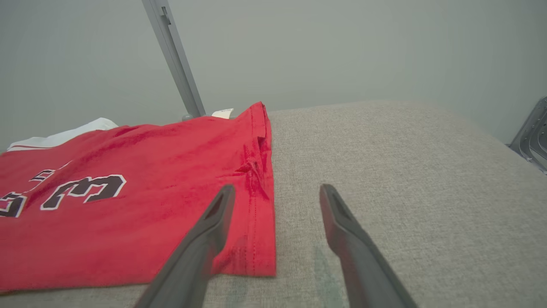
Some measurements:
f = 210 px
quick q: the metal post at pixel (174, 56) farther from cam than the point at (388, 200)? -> yes
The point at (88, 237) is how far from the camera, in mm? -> Around 152 millimetres.
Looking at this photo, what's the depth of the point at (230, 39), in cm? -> Maybe 48.7 centimetres.
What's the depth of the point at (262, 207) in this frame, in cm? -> Somewhere near 15.8 centimetres.
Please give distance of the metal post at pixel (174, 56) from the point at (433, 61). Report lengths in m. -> Straight line: 0.634 metres.
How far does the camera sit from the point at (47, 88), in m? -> It's roughly 0.566 metres from the lens.
